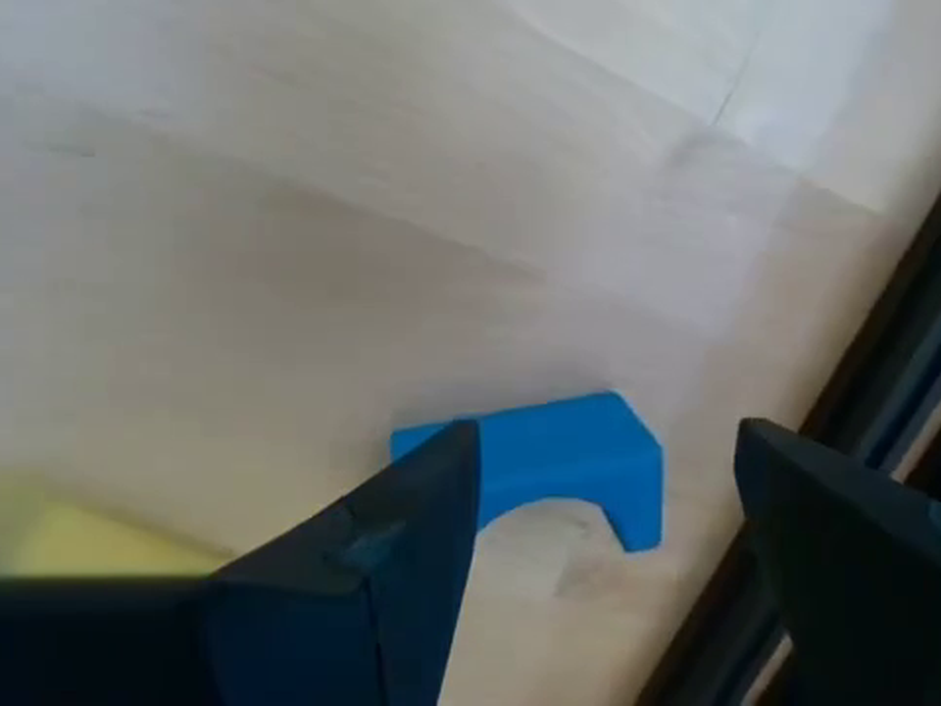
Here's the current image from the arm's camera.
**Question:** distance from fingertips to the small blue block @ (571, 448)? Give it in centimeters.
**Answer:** 4.4 cm.

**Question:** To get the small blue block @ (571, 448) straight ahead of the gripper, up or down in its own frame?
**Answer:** Down.

